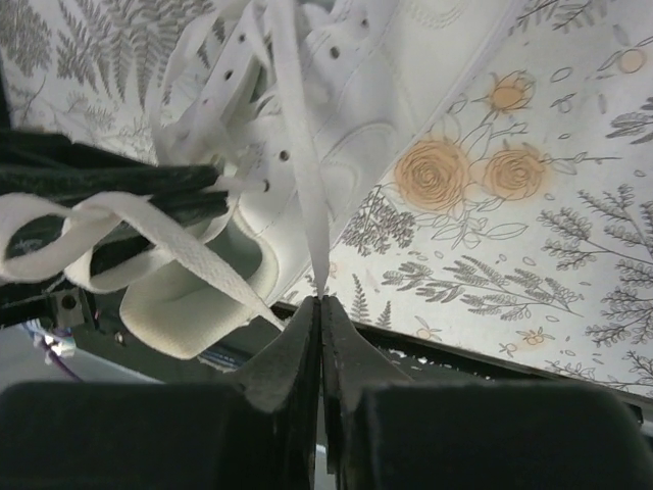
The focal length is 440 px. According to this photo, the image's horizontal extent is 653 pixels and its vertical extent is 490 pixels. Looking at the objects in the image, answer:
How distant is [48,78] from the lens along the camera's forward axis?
33.0cm

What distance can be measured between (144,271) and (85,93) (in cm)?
23.6

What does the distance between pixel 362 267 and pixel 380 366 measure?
19.7 centimetres

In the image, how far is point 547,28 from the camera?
0.625ft

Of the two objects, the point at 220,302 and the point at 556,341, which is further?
the point at 556,341

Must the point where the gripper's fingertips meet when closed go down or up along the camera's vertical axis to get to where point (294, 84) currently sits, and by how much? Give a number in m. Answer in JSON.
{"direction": "up", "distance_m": 0.073}

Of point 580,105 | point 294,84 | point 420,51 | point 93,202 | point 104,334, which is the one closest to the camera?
point 93,202

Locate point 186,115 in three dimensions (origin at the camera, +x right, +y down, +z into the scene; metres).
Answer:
(-0.051, -0.047, 0.161)

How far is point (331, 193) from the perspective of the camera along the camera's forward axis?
18.1cm

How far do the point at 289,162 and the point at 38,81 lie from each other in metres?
0.293

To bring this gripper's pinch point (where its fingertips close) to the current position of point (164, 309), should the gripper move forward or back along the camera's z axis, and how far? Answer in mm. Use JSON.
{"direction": "forward", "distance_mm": 58}

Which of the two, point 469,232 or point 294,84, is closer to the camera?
point 294,84

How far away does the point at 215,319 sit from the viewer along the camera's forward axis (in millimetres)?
203

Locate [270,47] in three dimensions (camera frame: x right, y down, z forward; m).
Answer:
(-0.019, -0.068, 0.152)

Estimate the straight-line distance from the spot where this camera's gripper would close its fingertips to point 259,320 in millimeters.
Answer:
202

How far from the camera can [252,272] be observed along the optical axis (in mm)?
198

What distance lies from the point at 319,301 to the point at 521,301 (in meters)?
0.157

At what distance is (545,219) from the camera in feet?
0.733

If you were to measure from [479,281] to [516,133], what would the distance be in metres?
0.085

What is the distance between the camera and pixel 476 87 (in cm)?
21.2

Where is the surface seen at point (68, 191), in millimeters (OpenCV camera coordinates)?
(-71, -15, 121)

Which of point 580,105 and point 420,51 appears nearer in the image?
point 420,51

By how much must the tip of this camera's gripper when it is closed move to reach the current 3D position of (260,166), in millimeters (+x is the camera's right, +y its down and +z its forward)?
(-21, -47, 6)

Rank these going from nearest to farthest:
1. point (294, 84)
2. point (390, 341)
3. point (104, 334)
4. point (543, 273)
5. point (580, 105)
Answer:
point (294, 84)
point (580, 105)
point (543, 273)
point (390, 341)
point (104, 334)

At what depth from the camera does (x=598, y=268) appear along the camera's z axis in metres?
0.223

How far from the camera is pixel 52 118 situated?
0.347 m

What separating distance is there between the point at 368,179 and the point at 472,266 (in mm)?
97
